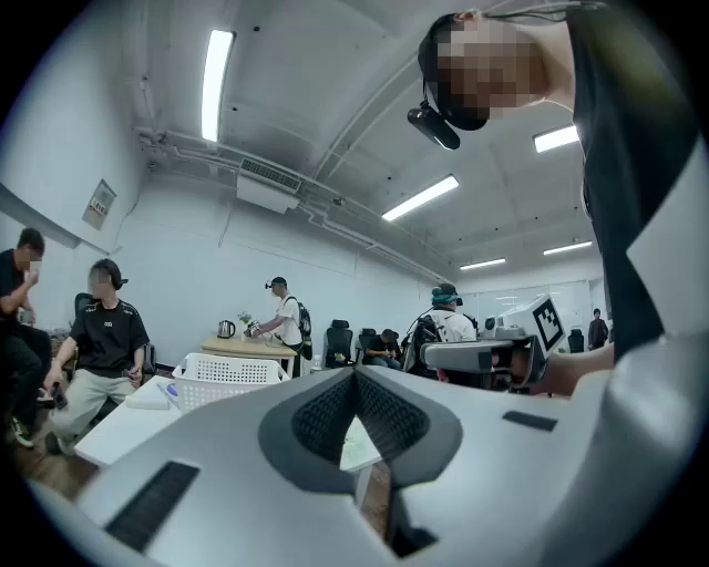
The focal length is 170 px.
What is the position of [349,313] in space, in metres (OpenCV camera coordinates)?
(-0.089, 0.648, 3.517)

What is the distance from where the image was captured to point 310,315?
9.995ft

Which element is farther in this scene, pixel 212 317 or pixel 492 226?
pixel 492 226

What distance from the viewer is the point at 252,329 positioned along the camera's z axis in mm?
1867

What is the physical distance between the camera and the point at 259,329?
1906 millimetres

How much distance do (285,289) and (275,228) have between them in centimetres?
133.4

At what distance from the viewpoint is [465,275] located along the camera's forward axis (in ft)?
17.16

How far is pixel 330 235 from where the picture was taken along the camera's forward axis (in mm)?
3488

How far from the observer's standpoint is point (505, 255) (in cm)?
432.0

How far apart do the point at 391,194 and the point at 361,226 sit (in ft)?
3.12

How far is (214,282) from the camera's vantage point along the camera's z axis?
2.18 m

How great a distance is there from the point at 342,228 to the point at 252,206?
172.7cm

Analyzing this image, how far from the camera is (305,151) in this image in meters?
2.07

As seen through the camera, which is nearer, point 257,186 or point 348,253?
point 257,186

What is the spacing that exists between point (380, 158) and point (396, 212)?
0.95 m

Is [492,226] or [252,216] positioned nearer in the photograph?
[252,216]

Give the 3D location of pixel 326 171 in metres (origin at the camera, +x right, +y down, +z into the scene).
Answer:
(-0.468, -1.926, 2.526)

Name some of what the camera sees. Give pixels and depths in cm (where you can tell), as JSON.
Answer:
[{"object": "kettle", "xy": [225, 329], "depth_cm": 177.5}, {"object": "white basket", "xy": [227, 382]}, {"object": "standing person", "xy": [287, 316], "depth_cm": 206.9}, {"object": "wooden table", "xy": [248, 347], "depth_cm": 165.5}]
